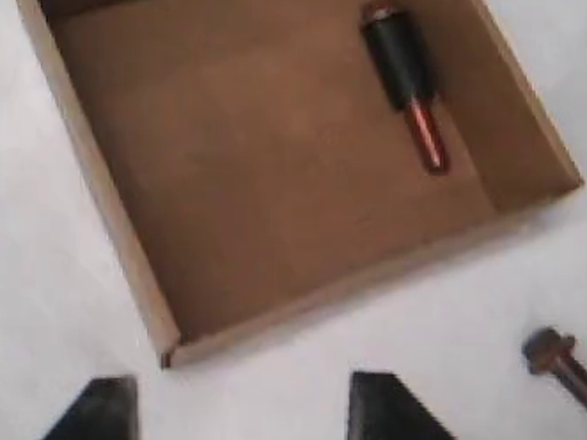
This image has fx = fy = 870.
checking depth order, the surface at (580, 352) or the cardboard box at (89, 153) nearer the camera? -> The cardboard box at (89, 153).
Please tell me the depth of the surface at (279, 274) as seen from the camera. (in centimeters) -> 32.2 centimeters.
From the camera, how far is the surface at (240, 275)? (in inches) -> 12.6 inches.
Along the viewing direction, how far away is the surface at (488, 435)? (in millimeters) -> 319 millimeters.
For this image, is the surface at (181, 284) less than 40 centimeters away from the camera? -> Yes.
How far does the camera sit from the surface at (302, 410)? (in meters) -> 0.310 meters.
